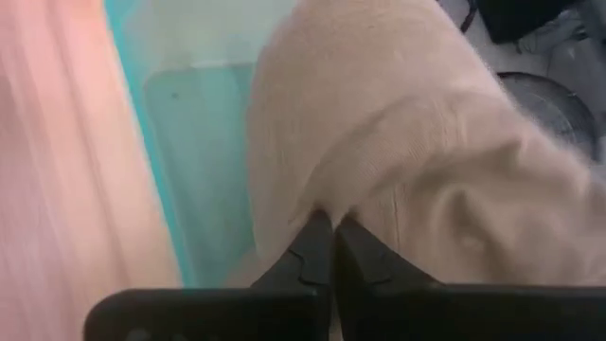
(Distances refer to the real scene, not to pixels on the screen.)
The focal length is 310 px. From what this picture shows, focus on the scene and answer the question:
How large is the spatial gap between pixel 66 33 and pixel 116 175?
84 mm

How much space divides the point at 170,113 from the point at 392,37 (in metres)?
0.131

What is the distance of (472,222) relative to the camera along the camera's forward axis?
118 mm

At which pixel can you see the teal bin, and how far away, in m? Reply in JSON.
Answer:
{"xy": [190, 142], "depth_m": 0.185}

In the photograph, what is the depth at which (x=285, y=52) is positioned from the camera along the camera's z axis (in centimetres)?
13.9

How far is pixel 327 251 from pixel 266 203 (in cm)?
7.0

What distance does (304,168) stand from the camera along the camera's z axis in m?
0.122

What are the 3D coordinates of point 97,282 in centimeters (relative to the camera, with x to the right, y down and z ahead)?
(-10.3, 5.6, 15.3)

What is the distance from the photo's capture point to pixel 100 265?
6.10 inches

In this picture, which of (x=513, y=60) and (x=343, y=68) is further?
(x=513, y=60)

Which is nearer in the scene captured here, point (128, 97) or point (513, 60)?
point (128, 97)

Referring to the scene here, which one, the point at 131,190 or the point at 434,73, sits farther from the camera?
the point at 131,190

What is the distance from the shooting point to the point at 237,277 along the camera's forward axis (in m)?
0.181

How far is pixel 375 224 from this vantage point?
108 mm

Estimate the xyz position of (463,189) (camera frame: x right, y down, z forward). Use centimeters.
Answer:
(6.2, 0.7, 11.8)

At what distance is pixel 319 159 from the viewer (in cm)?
11.8

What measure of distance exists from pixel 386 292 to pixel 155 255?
0.485ft

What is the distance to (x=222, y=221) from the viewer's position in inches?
7.24
